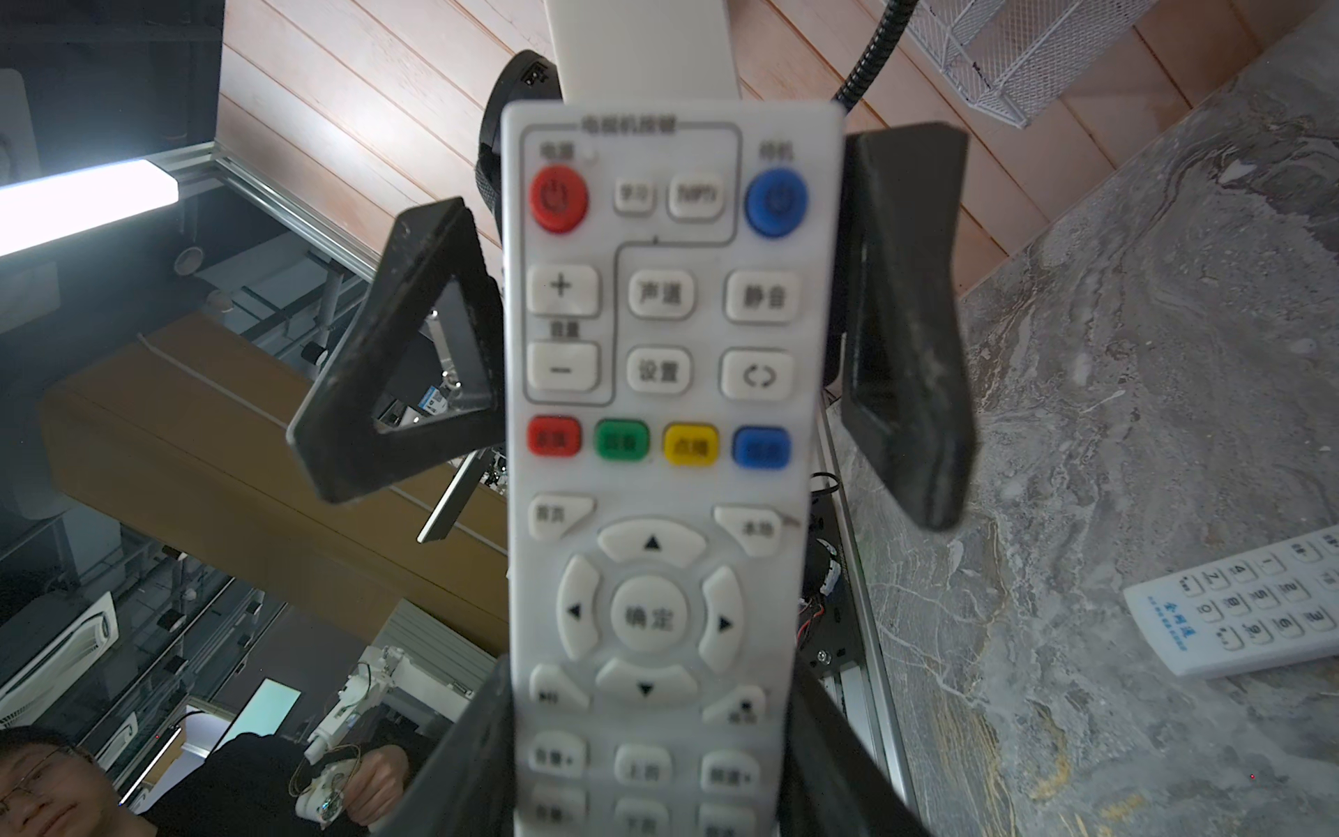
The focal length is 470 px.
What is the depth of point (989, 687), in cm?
33.1
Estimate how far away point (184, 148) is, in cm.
73.4
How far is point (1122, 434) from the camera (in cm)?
34.4
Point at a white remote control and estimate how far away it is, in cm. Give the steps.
Location: (671, 204)
Edge pixels: (509, 468), (808, 468)
Size in the image = 808 - 509 = 299 px
Real size ≈ 4.4 cm
Distance from the camera = focal length · real size / size in the image = 470 · 4.4 / 299 = 6.9 cm
